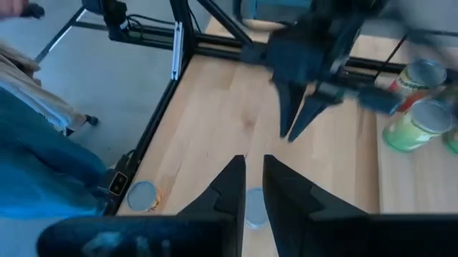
check: width of the can located at (x=425, y=122) < 89 millimetres? (Y/N)
Y
what depth is the can located at (x=425, y=122) at
(in mm) Roughly is fine.
About 399 millimetres
